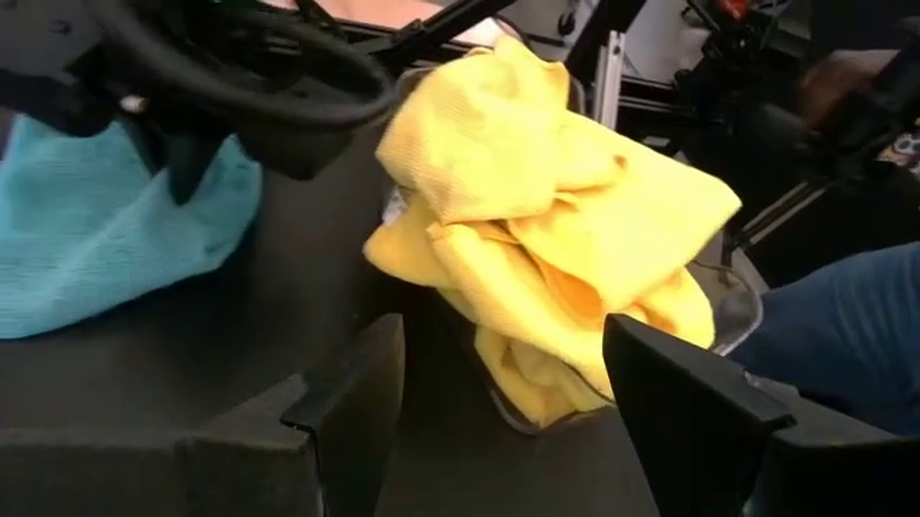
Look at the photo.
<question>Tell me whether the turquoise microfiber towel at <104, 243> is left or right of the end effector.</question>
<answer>left</answer>
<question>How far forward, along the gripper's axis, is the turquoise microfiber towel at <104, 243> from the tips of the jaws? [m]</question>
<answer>0.149</answer>
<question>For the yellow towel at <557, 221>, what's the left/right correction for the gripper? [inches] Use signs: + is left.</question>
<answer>-1.6</answer>
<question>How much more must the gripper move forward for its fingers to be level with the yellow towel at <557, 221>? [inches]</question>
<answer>5.9</answer>
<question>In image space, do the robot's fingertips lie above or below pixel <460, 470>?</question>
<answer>above</answer>
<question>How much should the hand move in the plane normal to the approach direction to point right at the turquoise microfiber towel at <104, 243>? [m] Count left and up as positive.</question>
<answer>[0.212, -0.022]</answer>
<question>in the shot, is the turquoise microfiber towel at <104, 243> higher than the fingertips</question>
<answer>yes</answer>
